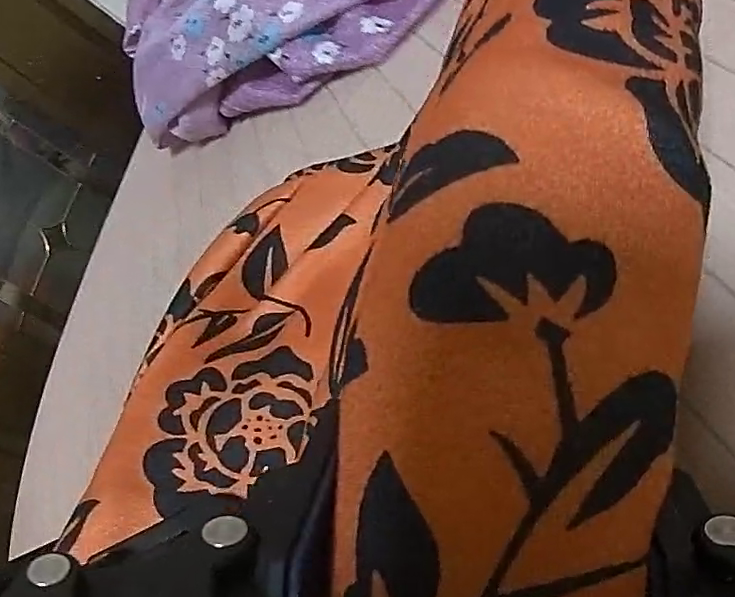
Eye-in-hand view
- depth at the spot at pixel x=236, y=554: 8 cm
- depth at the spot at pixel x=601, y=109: 9 cm
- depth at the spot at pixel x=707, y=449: 15 cm
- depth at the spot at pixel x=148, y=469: 19 cm
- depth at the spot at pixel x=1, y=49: 90 cm
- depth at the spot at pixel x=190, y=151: 56 cm
